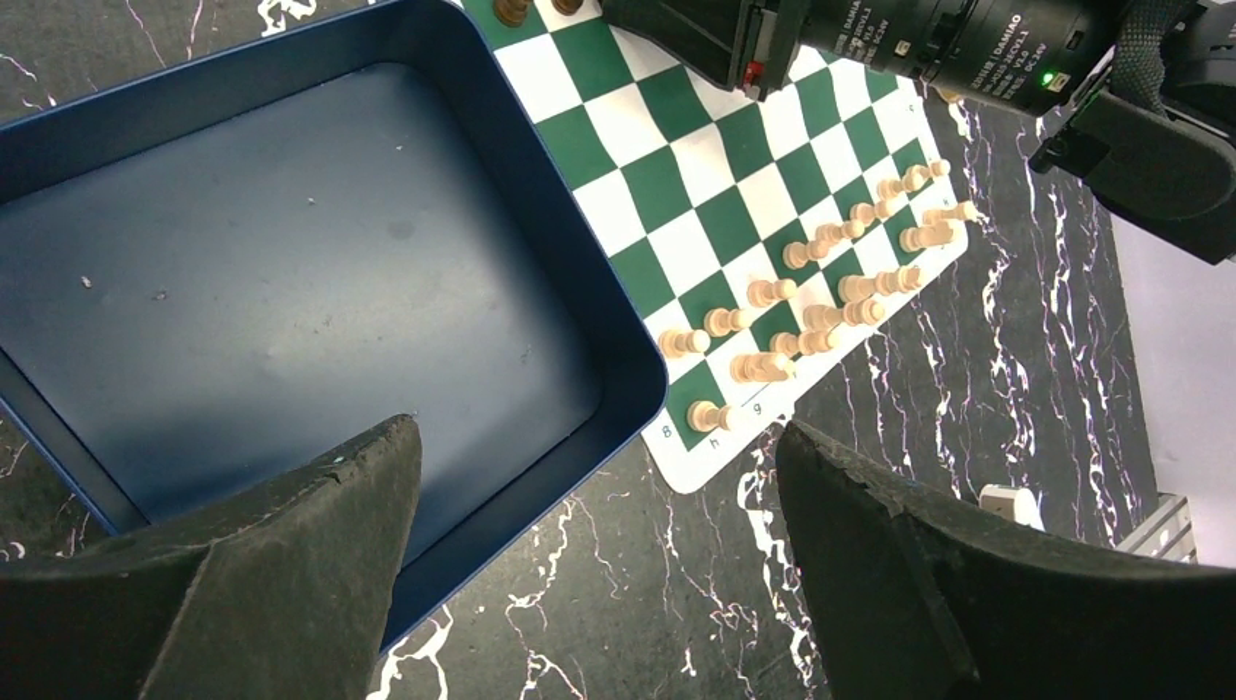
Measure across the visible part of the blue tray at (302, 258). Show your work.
True size: about 19.0 cm
Edges: (56, 465), (561, 181)
Size in pixels = sqrt((561 - 56)^2 + (465 - 181)^2) = 579 px
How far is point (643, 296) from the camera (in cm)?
33.0
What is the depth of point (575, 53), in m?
0.316
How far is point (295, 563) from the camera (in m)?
0.088
